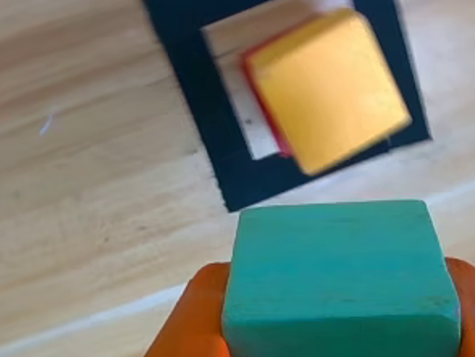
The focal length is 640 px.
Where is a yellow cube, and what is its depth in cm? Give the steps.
Position in the image: (320, 78)
Edges: (270, 118), (385, 61)
Apparent size = √((385 - 270)² + (118 - 61)²) = 128 px
Actual size ≈ 4.1 cm
Depth = focal length × actual size / apparent size = 640 × 4.1 / 128 = 20.5 cm
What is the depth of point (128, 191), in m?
0.296
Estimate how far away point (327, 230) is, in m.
0.129
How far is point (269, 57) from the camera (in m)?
0.213
